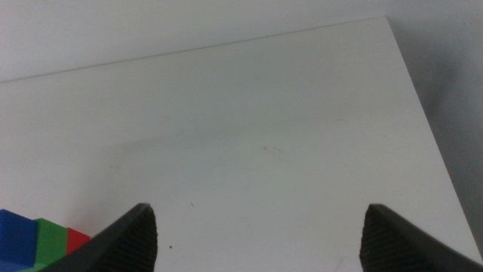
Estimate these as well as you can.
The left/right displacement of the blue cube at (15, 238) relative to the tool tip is 24 cm left.
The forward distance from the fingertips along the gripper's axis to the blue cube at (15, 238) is 19 cm.
